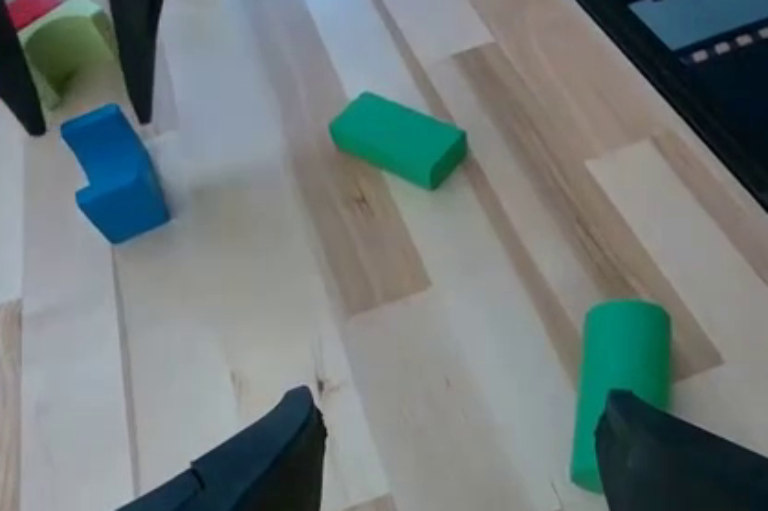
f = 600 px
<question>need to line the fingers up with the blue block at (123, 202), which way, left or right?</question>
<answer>Left, that's it.</answer>
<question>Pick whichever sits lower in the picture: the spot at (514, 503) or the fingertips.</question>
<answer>The spot at (514, 503) is lower in the picture.</answer>
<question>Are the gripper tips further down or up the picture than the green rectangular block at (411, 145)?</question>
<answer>In the picture, the gripper tips appear further down.</answer>
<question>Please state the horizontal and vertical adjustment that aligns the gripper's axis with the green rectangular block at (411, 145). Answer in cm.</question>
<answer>The gripper should go 0.7 cm to the left and 3.7 cm up.</answer>
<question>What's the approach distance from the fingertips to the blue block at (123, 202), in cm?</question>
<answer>17.1 cm in the pointing direction.</answer>
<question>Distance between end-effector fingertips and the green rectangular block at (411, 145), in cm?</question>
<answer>About 18.9 cm straight-line.</answer>
